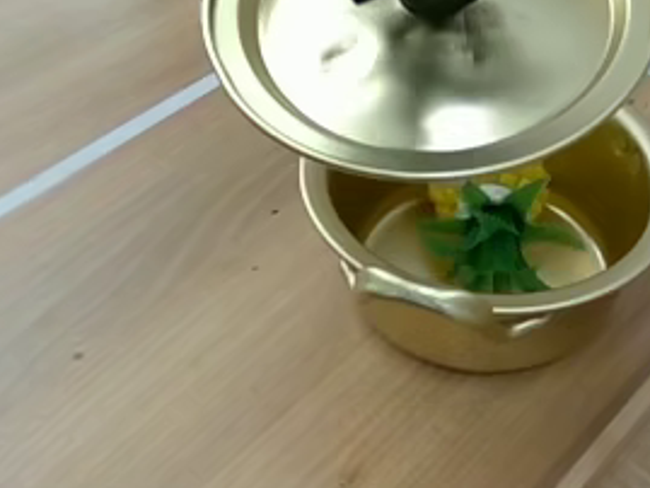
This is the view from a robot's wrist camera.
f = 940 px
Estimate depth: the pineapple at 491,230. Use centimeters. 40.2 cm
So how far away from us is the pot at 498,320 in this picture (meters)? 0.352 m
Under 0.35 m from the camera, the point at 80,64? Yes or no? No
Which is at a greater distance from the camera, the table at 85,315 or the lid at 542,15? The table
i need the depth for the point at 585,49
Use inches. 13.6 in
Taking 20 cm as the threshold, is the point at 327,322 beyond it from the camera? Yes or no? Yes
